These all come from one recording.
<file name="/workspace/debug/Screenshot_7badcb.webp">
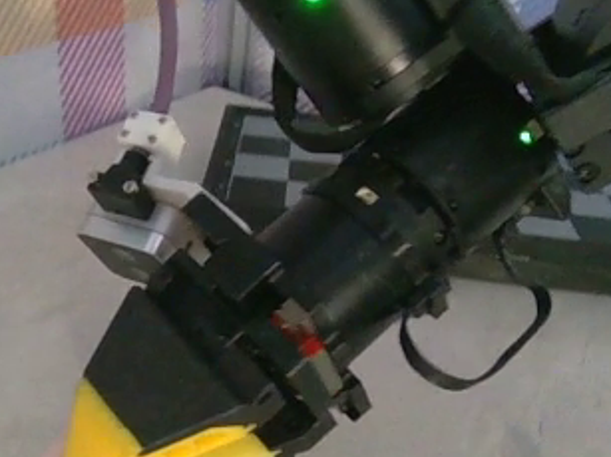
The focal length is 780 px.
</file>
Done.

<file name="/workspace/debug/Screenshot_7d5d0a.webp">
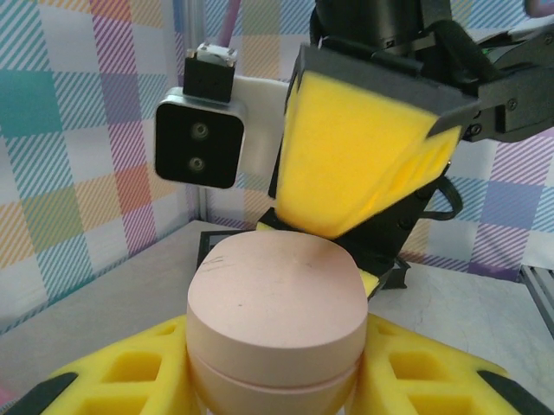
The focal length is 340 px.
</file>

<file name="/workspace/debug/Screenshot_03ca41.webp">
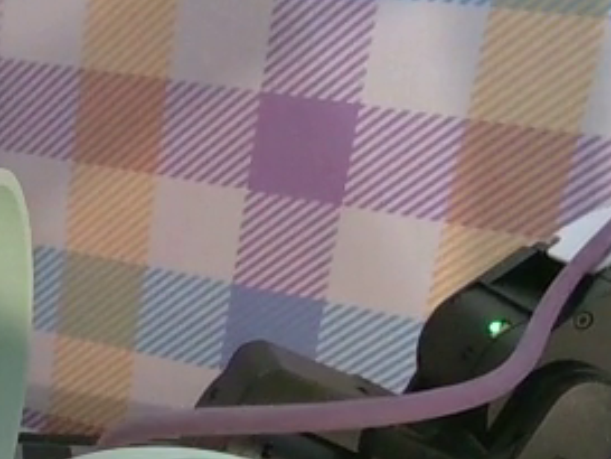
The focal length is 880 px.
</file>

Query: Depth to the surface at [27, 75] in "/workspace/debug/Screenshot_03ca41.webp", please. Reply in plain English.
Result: About 84 cm.
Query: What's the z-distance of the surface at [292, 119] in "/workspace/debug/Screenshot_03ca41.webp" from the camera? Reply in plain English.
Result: Roughly 80 cm from the viewpoint.
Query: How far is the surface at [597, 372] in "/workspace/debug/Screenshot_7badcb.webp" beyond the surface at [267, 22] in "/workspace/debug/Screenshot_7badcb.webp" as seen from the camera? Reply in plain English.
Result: It's 23 cm deeper.
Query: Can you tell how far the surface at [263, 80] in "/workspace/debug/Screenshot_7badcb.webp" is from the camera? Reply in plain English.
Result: That's 92 cm.
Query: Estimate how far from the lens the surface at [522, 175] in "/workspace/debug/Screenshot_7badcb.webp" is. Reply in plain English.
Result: Roughly 28 cm from the viewpoint.
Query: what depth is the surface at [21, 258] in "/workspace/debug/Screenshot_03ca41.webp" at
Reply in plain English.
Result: Its depth is about 10 cm.
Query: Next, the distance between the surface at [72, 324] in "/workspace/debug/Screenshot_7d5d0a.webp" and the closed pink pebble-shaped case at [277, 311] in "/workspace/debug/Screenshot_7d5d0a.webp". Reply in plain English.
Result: Around 53 cm, point to point.
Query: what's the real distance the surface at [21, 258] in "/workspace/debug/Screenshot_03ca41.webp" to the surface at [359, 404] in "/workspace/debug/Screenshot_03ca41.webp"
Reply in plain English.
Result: approx 21 cm
